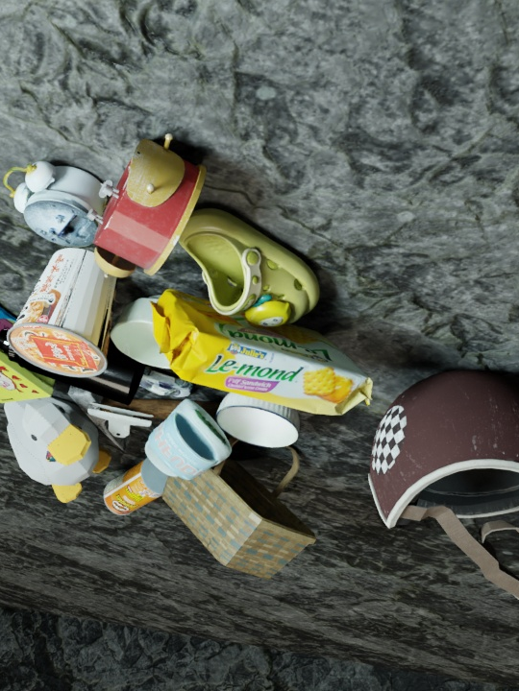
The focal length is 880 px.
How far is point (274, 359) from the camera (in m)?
0.965
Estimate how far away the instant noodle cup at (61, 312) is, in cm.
106.9
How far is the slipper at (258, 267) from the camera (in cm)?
95.2
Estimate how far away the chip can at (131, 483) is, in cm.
167.6
